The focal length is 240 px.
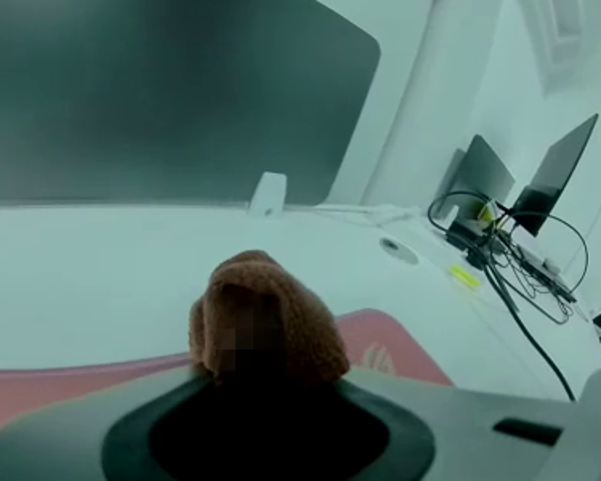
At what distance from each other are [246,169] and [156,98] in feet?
0.391

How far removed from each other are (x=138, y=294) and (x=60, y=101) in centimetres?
17.4

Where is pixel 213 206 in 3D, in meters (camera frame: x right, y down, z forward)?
(-0.102, -0.042, 0.272)

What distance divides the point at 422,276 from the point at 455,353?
0.430 ft

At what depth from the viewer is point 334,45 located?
22.5cm

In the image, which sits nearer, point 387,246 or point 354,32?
point 354,32

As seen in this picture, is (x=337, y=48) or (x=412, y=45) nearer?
(x=337, y=48)

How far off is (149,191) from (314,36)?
236 mm

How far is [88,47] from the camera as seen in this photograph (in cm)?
11.4

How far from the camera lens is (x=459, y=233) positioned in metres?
0.382

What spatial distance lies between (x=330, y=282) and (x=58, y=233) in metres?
0.257

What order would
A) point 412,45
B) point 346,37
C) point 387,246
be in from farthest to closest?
point 412,45, point 387,246, point 346,37

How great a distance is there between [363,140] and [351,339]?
2.132 feet

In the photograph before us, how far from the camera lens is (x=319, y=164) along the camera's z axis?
1.034 feet

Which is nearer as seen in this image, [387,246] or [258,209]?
[258,209]

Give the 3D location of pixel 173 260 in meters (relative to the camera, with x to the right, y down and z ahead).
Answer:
(-0.104, 0.017, 0.181)

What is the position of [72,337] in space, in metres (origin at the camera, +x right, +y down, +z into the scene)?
(-0.128, 0.056, 0.096)

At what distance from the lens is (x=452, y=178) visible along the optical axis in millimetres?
605

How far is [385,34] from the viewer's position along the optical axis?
52.4 centimetres

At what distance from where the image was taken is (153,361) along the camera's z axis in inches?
4.29

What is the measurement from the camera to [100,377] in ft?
0.288

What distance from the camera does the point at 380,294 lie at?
0.249 meters

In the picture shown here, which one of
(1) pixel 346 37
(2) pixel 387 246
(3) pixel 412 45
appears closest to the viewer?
(1) pixel 346 37
